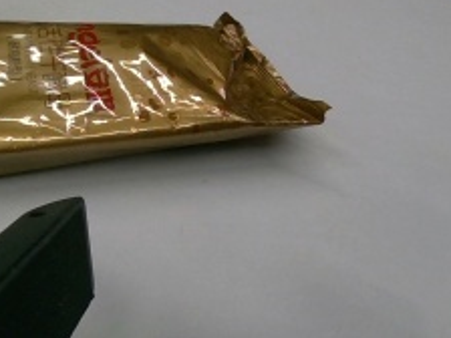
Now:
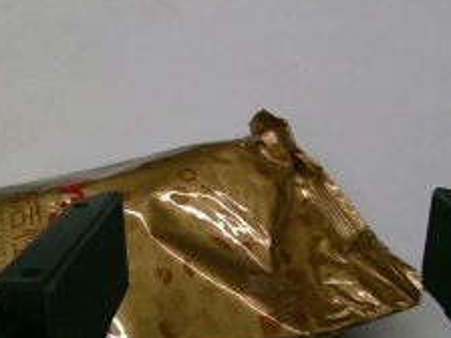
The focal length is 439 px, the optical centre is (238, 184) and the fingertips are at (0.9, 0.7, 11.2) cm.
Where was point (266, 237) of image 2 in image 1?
[222, 79]
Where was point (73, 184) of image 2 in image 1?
[85, 23]
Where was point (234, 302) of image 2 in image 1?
[202, 101]
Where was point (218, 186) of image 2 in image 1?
[192, 43]
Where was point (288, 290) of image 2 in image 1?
[238, 107]
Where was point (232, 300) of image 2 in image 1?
[200, 99]
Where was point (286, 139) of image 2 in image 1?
[241, 35]
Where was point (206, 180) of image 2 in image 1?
[183, 37]
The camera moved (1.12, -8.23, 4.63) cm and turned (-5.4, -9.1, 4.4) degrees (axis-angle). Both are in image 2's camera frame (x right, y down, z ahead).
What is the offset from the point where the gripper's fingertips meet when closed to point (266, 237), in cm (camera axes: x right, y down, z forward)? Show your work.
Same point in image 1: (222, 79)
Lens distortion: small
With the camera's turn undone = (222, 79) rotated by (5.4, 9.1, -4.4) degrees = (283, 32)
Shift in y = 32 - 237 = -205 px
Pixels from centre = 32 - 184 = -152 px
Depth = (focal length * move down - pixels from centre * move ahead) / shift = (439 * (-8.23) - (-152) * 4.63) / (-205) = (-3612.97 - (-703.76)) / (-205) = -2909.21 / (-205) = 14.2 cm
Right of the camera = (x - centre x) * depth / focal length = (266 - 238) * 14.2 / 439 = 0.9 cm
Down from the camera = (y - centre y) * depth / focal length = (237 - 184) * 14.2 / 439 = 1.7 cm
Offset = (right, down, depth) - fingertips = (0.9, 1.7, 14.2) - (0.9, 0.7, 11.2) = (0.0, 1.0, 3.0) cm
If I closed now, would that point be between the fingertips? no
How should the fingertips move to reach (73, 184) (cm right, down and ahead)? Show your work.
Same point in image 1: (85, 23)
Lens distortion: small
With the camera's turn undone = (85, 23) rotated by (5.4, 9.1, -4.4) degrees = (142, -8)
Shift in y = -8 - 184 = -192 px
Pixels from centre = -8 - 184 = -192 px
Depth = (focal length * move down - pixels from centre * move ahead) / shift = (439 * (-8.23) - (-192) * 4.63) / (-192) = (-3612.97 - (-888.96)) / (-192) = -2724.01 / (-192) = 14.2 cm
Right of the camera = (x - centre x) * depth / focal length = (73 - 238) * 14.2 / 439 = -5.3 cm
Down from the camera = (y - centre y) * depth / focal length = (184 - 184) * 14.2 / 439 = 0.0 cm
Offset = (right, down, depth) - fingertips = (-5.3, 0.0, 14.2) - (0.9, 0.7, 11.2) = (-6.2, -0.7, 3.0) cm
If I closed now, would that point be between the fingertips? no
